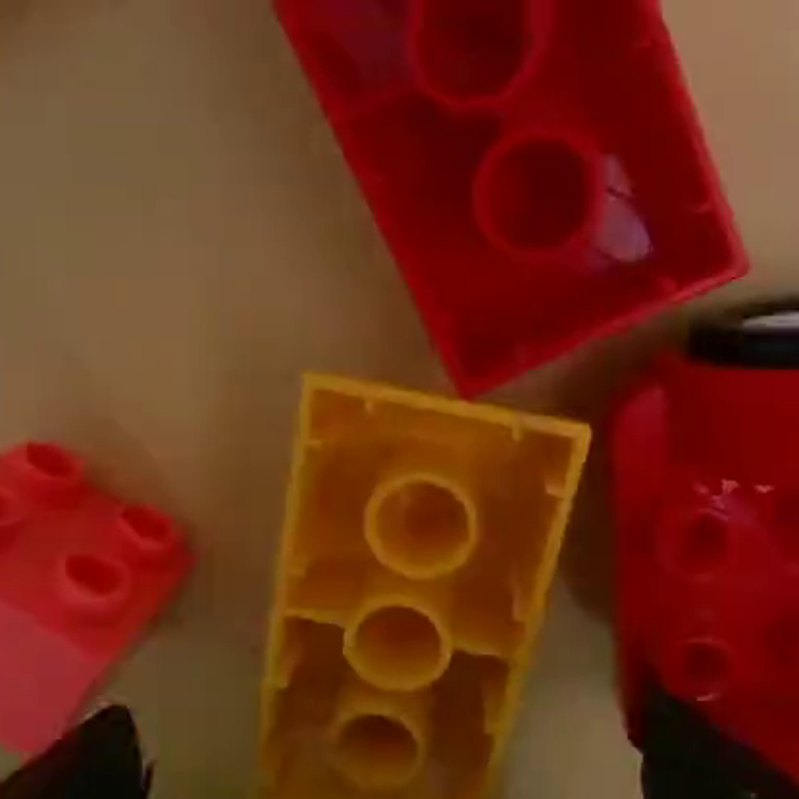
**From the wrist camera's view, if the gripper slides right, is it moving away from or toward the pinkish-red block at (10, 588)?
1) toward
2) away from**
2) away from

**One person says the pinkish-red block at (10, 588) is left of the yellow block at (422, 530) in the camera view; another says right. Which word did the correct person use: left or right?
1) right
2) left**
2) left

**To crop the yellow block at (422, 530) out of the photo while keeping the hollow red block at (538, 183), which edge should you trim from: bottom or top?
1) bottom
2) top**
1) bottom

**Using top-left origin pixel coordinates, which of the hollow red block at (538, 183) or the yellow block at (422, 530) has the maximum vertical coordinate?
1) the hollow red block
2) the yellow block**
2) the yellow block

